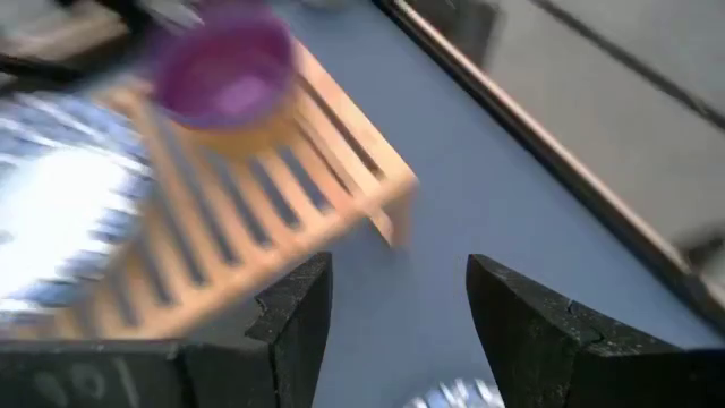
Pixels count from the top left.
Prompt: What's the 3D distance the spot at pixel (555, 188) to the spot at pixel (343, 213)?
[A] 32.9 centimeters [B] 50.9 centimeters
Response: A

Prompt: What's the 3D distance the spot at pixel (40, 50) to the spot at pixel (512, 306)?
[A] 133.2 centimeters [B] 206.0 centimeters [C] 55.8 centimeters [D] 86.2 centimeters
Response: D

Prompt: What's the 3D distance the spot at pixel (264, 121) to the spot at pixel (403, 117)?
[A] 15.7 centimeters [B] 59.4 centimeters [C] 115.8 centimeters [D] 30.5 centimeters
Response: D

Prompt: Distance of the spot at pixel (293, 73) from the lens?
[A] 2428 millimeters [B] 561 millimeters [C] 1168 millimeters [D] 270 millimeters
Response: D

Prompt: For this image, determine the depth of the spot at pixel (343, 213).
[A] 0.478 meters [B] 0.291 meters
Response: B

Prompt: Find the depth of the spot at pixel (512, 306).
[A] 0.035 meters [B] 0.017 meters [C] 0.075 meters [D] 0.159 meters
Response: C

